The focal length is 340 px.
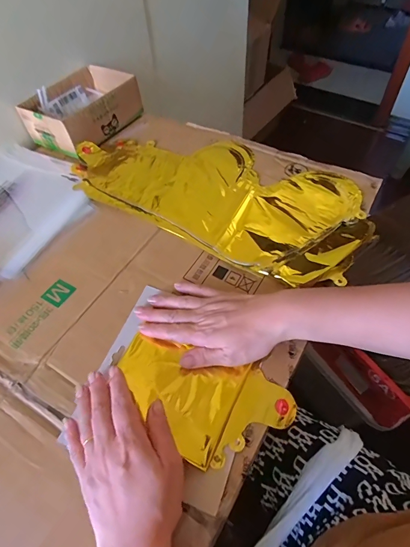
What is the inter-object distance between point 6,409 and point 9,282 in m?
0.169

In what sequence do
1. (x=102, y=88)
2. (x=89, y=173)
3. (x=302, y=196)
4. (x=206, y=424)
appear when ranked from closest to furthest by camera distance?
1. (x=206, y=424)
2. (x=302, y=196)
3. (x=89, y=173)
4. (x=102, y=88)

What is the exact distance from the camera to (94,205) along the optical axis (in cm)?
52.7

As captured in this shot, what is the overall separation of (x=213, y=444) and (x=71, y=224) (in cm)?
35.7

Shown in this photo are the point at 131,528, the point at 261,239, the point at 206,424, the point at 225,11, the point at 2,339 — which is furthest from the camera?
the point at 225,11

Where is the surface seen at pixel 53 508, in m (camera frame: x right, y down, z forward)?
(-0.131, 0.205, 0.298)

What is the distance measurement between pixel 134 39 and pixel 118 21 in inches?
2.08

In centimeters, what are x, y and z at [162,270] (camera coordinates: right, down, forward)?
(-5.6, -0.4, 45.4)

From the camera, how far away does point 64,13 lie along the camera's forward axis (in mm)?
751

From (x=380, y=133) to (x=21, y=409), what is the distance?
2.295m

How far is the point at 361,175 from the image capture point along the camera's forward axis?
0.545 metres

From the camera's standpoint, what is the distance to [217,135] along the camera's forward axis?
2.047 feet

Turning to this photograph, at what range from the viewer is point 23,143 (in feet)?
2.079

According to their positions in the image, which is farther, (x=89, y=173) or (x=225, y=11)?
(x=225, y=11)

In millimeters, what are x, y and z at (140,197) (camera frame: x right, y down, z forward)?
(-100, -118, 534)

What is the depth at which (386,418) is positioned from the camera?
0.691 meters

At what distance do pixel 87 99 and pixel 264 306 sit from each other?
59.2cm

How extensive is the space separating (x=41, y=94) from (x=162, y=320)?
49.9 centimetres

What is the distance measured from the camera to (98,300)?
0.425 m

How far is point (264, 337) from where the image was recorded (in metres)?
0.346

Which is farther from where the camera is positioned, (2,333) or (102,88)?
(102,88)

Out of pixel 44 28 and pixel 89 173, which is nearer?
pixel 89 173

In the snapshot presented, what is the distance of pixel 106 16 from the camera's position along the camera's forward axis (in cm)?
77.9
